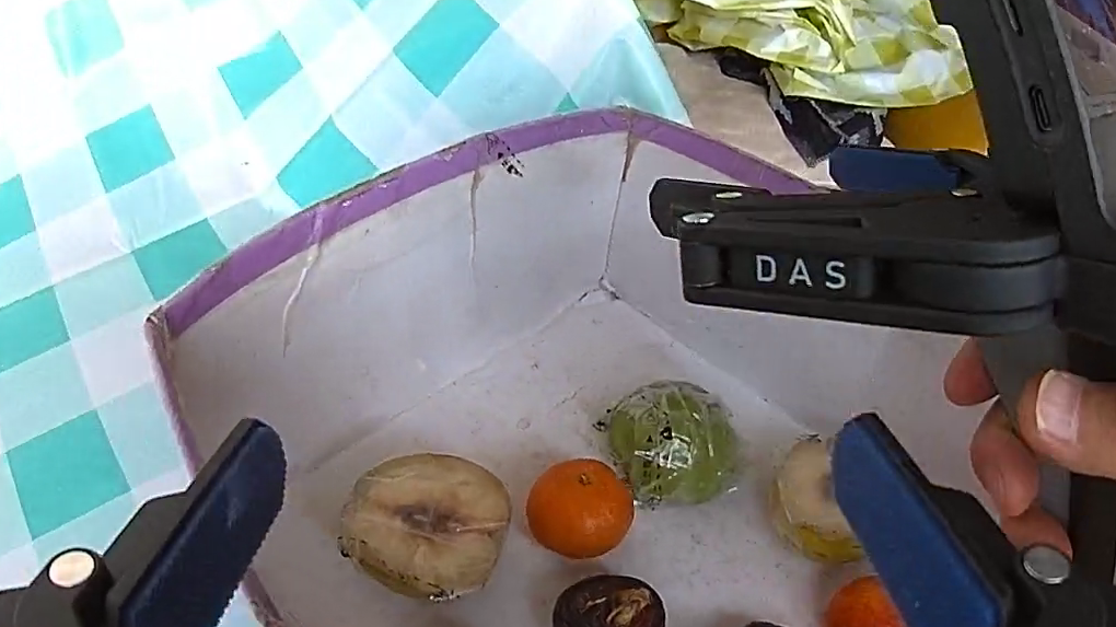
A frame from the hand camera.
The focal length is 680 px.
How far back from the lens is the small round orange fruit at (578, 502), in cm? 24.2
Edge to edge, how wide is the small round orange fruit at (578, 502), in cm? 4.2
